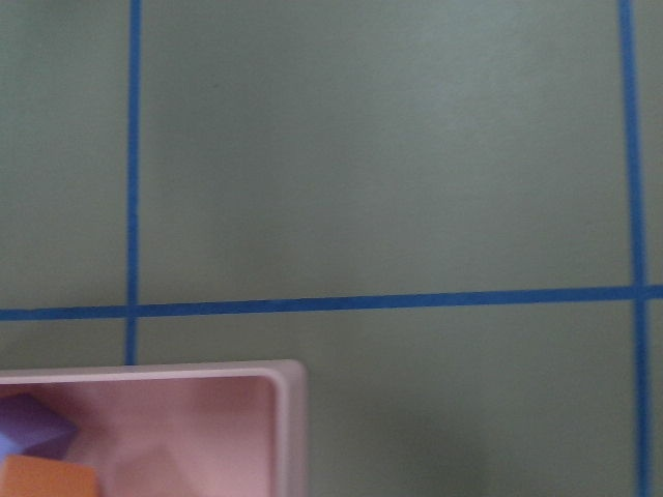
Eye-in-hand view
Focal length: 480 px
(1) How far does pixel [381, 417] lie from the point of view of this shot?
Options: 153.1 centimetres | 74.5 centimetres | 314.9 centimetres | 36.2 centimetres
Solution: 36.2 centimetres
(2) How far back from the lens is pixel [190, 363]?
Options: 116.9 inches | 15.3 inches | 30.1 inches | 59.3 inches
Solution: 15.3 inches
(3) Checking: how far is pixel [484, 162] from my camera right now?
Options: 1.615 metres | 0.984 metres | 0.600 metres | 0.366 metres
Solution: 0.366 metres
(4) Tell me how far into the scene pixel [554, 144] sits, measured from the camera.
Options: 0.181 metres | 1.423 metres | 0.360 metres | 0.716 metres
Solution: 0.360 metres
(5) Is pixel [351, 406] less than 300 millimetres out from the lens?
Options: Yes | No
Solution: No
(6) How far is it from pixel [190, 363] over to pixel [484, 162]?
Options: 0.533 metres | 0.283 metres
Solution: 0.283 metres
